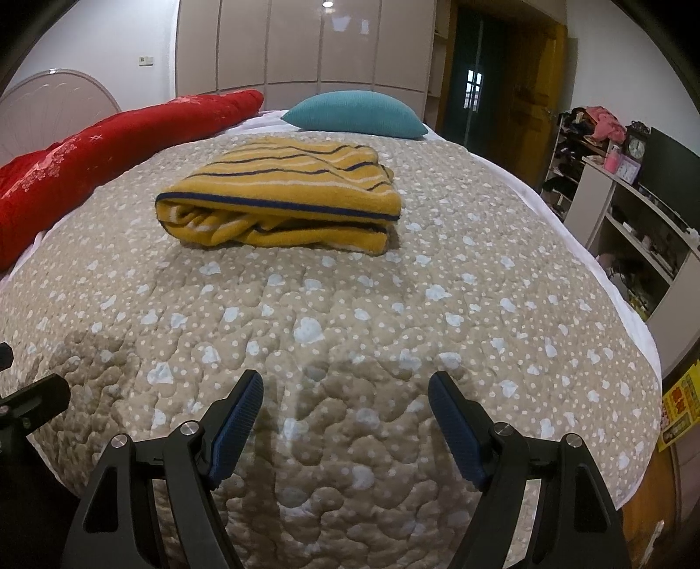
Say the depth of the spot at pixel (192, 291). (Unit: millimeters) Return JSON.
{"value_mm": 169}
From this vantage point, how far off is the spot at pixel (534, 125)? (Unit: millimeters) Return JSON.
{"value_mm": 1633}
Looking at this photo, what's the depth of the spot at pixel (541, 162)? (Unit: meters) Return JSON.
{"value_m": 1.683}
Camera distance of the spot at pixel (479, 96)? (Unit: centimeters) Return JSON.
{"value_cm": 208.2}
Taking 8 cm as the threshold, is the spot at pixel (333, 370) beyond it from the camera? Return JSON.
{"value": true}
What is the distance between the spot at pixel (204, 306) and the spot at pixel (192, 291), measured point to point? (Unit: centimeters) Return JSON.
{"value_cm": 2.1}
